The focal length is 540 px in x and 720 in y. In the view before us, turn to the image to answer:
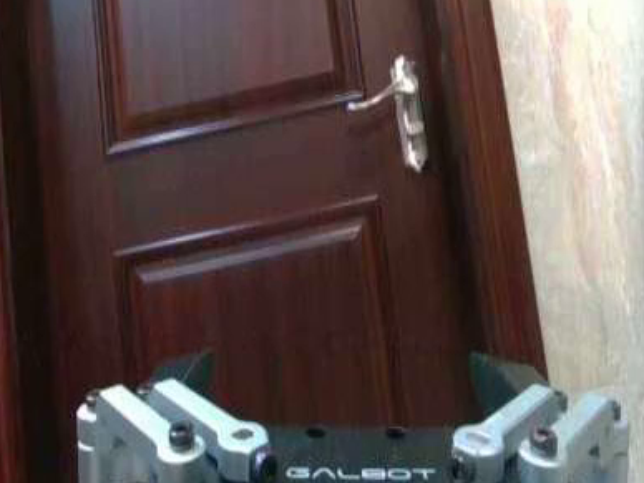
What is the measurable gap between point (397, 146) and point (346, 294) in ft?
0.655

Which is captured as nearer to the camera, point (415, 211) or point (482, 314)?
point (482, 314)

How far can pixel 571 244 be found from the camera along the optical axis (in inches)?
30.49

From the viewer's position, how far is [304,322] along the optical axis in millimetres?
885

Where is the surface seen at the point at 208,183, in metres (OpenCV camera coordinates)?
(-0.191, -0.073, 0.894)

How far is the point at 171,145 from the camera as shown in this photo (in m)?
0.898

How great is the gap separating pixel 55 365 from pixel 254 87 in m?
0.472

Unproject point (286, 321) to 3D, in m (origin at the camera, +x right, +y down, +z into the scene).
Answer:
(-0.059, 0.096, 0.885)

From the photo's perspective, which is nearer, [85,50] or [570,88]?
[570,88]

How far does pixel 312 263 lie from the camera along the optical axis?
0.886 m

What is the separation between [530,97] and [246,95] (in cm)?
44.8

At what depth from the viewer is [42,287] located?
0.878 m

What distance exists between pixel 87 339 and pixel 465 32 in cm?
70.0

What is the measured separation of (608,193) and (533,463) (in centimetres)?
74.0

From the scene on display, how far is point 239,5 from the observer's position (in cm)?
90.5

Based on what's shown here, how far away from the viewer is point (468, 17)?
0.782 meters

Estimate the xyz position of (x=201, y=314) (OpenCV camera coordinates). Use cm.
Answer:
(-19.8, 8.9, 88.9)

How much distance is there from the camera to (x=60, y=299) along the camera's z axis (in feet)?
2.931

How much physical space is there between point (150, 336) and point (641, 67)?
816 mm

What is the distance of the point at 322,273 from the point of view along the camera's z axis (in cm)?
88.5

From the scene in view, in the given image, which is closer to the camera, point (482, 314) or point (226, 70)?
point (482, 314)
